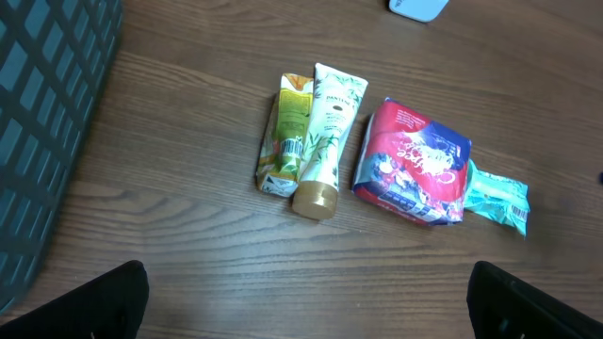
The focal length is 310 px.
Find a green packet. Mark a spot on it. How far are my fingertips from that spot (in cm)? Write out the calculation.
Where the fingertips would meet: at (299, 278), depth ≈ 9.5 cm
Green packet: at (497, 193), depth ≈ 41.1 cm
Forward = object depth - fingertip depth = 41.1 - 9.5 = 31.6 cm
Right of the fingertips ≈ 26.4 cm
Down from the fingertips ≈ -0.2 cm
Distance = sqrt(forward^2 + right^2 + down^2) = sqrt(31.6^2 + 26.4^2 + (-0.2)^2) = 41.2 cm
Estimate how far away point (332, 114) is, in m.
0.366
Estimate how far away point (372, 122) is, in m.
0.382
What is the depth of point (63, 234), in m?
0.287
